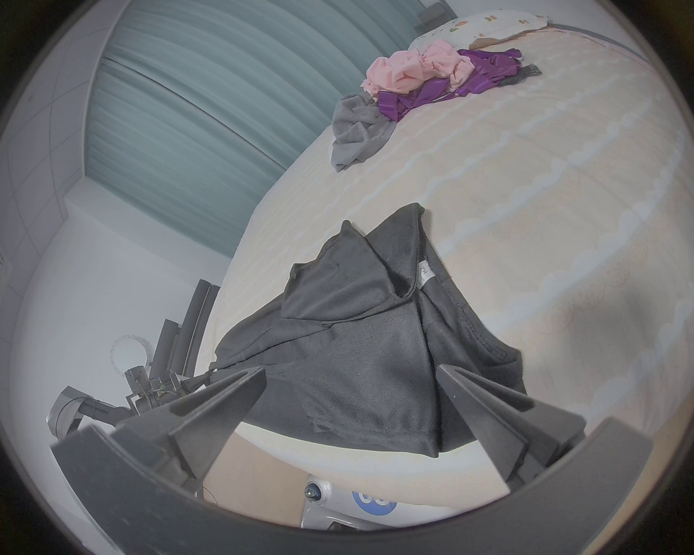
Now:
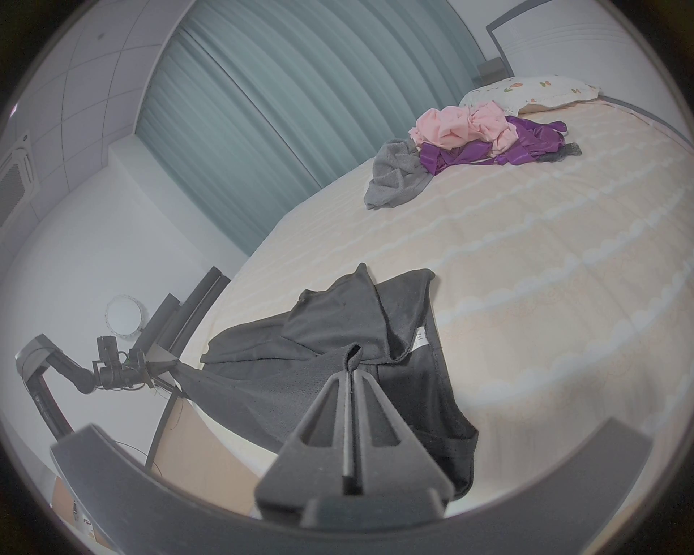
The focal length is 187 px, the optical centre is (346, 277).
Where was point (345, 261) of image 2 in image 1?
[328, 225]
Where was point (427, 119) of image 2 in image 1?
[377, 67]
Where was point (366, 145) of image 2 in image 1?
[321, 115]
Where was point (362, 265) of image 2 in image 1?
[346, 222]
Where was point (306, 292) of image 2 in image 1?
[295, 266]
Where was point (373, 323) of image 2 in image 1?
[371, 272]
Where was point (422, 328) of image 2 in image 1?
[424, 262]
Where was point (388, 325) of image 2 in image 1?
[387, 268]
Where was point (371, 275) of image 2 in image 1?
[358, 228]
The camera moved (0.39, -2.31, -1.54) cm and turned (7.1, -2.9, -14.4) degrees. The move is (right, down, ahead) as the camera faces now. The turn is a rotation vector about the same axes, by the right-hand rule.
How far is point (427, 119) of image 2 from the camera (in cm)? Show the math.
Match in image 1: (377, 67)
Lens distortion: too large to triangulate
Estimated depth ~ 32.0 cm
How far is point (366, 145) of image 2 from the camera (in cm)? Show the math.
Match in image 1: (321, 115)
Lens distortion: too large to triangulate
Estimated depth ~ 129.4 cm
